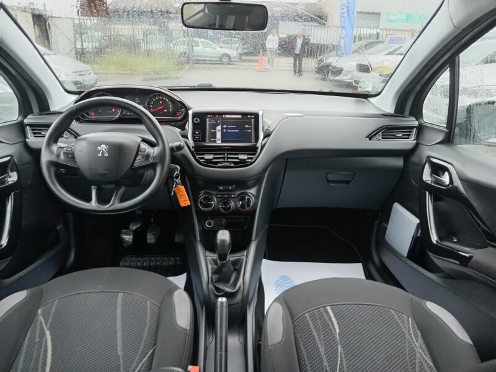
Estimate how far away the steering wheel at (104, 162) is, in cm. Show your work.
Edges: (39, 156), (170, 156)
Physical size ≈ 36.8 cm
Apparent size = 170 - 39 = 131 px
Focal length ≈ 360 px
Depth = focal length × physical size / apparent size = 360 × 36.8 / 131 = 101.1 cm
